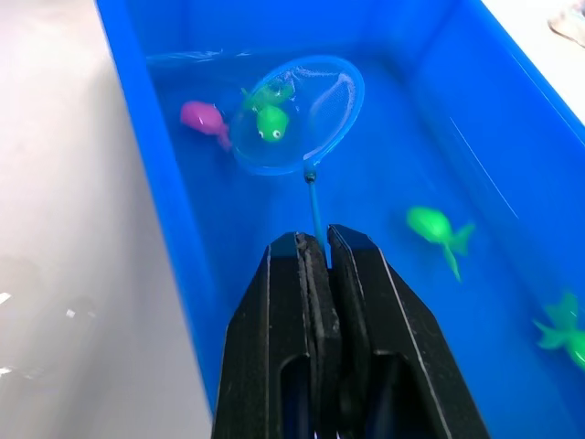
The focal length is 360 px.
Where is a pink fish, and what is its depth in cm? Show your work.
Location: (202, 116)
Opposite edges: (184, 105), (227, 132)
Apparent span = sqrt((227 - 184)^2 + (132 - 105)^2) = 51 px
Physical span: about 2.7 cm
Distance from the camera = focal length * physical span / apparent span = 360 * 2.7 / 51 = 19.1 cm
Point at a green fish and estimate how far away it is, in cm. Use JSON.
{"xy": [430, 223], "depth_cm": 18.7}
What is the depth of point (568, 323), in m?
0.183
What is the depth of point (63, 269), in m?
0.173
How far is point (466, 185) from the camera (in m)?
0.225
